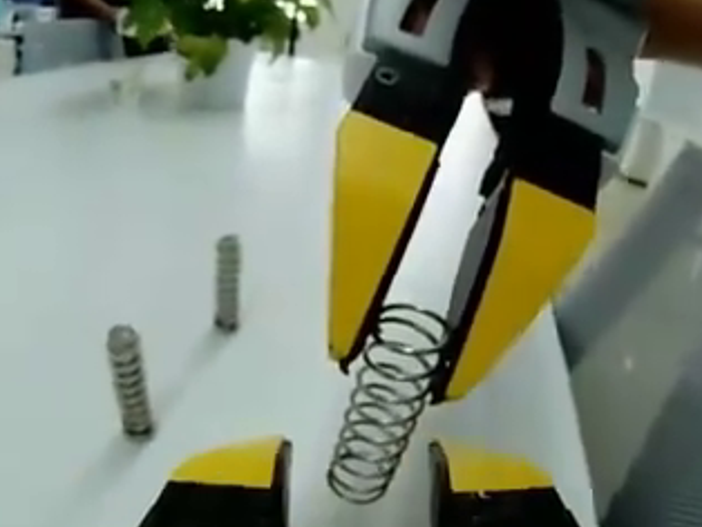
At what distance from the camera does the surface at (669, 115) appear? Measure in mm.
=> Estimated at 3485 millimetres.
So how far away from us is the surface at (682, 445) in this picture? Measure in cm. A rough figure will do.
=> It's 20 centimetres away.
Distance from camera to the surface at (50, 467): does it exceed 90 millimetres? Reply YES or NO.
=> YES.
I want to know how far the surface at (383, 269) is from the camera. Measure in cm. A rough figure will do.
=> I'd say 9 centimetres.
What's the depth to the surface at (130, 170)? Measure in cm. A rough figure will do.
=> It's roughly 48 centimetres from the lens.
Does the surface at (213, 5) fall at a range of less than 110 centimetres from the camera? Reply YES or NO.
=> YES.
